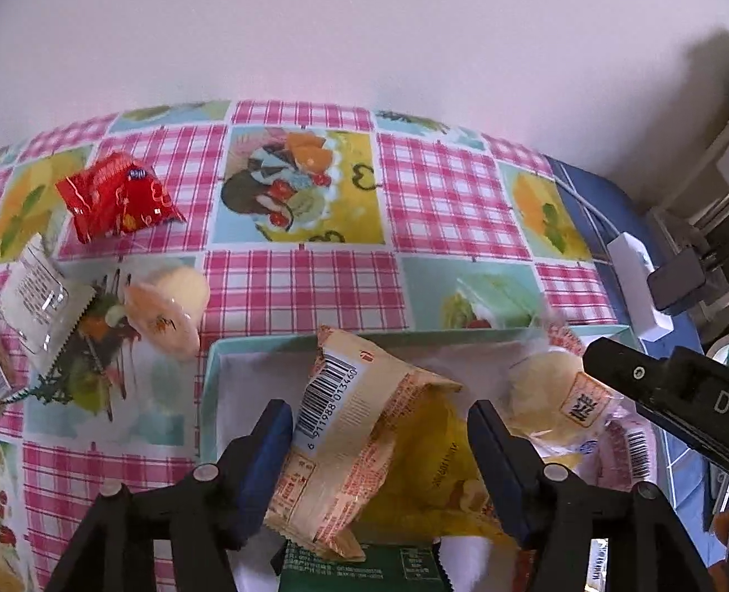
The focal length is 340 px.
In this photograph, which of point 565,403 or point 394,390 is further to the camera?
point 565,403

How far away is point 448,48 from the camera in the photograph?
25.2 cm

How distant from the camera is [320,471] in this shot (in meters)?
0.108

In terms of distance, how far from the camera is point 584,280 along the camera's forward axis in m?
0.268

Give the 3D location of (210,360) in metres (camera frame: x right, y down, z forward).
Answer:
(-0.068, 0.028, 0.137)

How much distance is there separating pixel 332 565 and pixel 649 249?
0.527 meters

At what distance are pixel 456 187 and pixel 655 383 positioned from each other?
0.231 metres

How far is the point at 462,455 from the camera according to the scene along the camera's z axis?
12.4 centimetres

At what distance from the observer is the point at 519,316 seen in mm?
228

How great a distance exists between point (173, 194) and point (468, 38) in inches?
11.37

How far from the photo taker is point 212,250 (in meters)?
0.199

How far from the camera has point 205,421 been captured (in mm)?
126

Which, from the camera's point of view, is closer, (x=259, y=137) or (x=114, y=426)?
(x=114, y=426)

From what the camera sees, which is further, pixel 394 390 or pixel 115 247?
pixel 115 247

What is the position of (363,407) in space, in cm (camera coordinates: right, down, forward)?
(-0.1, 3.9, 11.5)

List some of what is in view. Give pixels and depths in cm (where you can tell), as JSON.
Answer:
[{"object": "clear-wrapped yellow bun", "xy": [551, 398]}, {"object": "tan barcode packet", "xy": [345, 436], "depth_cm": 11.2}, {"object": "green pack", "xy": [362, 587], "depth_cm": 9.6}, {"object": "red packet", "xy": [115, 203], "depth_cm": 15.5}, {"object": "peach bun", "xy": [168, 309], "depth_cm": 14.1}, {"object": "yellow pack", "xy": [435, 470], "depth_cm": 12.3}]

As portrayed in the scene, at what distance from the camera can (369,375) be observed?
12.2 centimetres

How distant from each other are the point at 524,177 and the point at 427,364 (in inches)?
9.77
